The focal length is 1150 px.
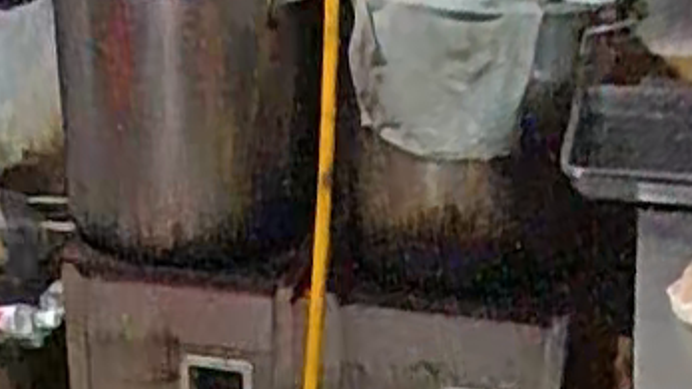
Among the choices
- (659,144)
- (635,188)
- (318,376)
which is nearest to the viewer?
(635,188)

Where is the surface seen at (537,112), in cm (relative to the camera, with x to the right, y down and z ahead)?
(45.1, -19.3, 270.0)

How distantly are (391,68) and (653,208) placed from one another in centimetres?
89.9

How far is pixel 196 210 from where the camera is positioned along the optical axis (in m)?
2.751

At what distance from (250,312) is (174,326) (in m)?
0.172

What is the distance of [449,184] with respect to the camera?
270.1cm

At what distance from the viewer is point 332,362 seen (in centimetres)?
257.0

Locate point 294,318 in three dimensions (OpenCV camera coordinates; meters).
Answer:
(-0.115, 0.275, 2.561)

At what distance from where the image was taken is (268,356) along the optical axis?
2.566 m

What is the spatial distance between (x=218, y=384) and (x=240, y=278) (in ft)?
0.842

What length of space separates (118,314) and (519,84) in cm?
106.4

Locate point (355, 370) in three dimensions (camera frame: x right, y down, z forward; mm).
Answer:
(22, 389, 2550)

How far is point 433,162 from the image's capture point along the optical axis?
2.668 meters

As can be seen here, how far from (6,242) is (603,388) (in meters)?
1.484

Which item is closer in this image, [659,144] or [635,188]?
[635,188]

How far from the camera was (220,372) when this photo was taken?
100.21 inches

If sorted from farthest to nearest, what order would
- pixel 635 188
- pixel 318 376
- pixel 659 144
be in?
pixel 318 376 > pixel 659 144 > pixel 635 188

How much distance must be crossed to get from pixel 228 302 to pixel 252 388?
0.652ft

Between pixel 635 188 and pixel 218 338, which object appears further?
pixel 218 338

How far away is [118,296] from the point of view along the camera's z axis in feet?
8.753

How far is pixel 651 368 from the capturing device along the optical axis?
1.408m

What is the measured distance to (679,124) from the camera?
2193 millimetres
